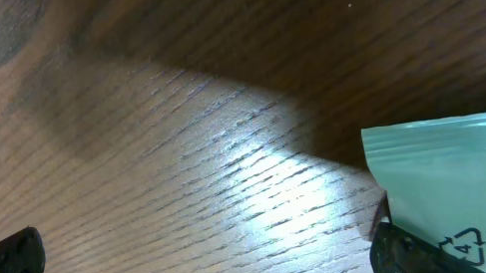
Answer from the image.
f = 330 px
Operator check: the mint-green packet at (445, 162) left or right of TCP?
Easy: right.
